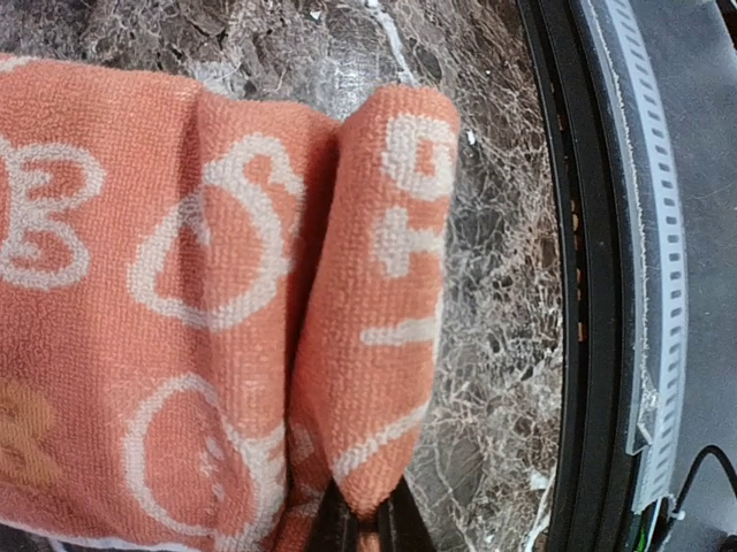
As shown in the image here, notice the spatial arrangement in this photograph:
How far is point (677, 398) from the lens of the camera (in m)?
0.184

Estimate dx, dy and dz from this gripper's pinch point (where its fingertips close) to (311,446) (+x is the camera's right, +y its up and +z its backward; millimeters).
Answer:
(-13, 17, 11)

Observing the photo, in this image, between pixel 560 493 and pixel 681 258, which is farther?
pixel 681 258

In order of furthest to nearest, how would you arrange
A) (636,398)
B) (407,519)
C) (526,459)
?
1. (636,398)
2. (526,459)
3. (407,519)

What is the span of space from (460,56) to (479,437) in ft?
0.476

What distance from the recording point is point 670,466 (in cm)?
18.6

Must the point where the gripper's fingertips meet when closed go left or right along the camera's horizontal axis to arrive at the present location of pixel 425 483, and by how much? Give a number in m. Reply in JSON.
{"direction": "right", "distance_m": 0.021}

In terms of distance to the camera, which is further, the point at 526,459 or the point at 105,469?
the point at 526,459

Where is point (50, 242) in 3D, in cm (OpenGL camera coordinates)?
(-7.3, 0.8, -7.4)

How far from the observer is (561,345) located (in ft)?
0.486

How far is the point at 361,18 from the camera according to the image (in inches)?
4.74

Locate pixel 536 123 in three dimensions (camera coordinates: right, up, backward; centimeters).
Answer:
(7.5, 6.5, -14.6)

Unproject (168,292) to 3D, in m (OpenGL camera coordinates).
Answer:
(-0.044, -0.003, -0.085)

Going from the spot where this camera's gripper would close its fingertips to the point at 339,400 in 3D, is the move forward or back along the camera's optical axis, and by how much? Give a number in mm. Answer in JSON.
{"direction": "back", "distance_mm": 19}

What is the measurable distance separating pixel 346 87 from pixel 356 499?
0.116 m

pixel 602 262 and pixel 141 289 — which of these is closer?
pixel 141 289

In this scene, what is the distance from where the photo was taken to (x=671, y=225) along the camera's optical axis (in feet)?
0.596

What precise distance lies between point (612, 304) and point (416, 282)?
0.464 feet

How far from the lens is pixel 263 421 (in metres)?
0.080

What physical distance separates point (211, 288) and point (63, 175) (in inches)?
1.88

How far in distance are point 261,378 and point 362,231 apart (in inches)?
1.47

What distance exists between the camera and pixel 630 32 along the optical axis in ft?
0.597

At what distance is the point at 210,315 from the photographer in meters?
0.080

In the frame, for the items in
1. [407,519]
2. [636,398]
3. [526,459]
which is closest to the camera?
[407,519]

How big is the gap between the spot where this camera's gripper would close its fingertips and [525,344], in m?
0.083

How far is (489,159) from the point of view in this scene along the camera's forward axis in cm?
13.7

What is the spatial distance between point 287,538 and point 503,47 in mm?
192
